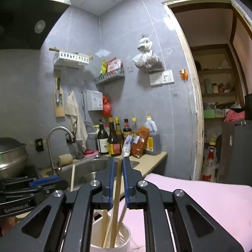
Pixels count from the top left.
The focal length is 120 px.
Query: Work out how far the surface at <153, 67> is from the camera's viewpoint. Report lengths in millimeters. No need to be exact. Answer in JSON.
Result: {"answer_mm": 707}
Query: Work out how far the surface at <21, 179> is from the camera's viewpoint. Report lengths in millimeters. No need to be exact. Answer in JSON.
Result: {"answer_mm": 132}
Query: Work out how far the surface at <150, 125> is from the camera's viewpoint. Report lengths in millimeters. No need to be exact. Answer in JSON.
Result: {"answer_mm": 757}
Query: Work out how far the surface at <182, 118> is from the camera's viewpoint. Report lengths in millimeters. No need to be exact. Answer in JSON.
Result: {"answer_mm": 699}
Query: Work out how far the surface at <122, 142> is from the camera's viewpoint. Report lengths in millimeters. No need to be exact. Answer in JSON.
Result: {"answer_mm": 860}
